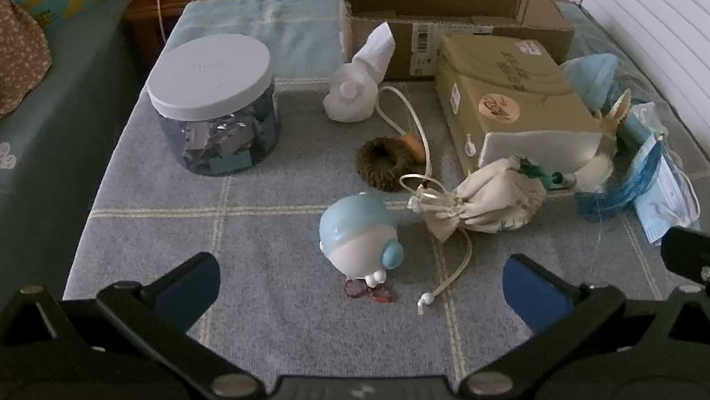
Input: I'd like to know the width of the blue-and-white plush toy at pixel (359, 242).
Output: 5.0 centimetres
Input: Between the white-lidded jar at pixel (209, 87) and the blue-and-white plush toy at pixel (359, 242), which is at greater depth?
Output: The white-lidded jar
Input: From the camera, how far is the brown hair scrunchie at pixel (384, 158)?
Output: 33.6 centimetres
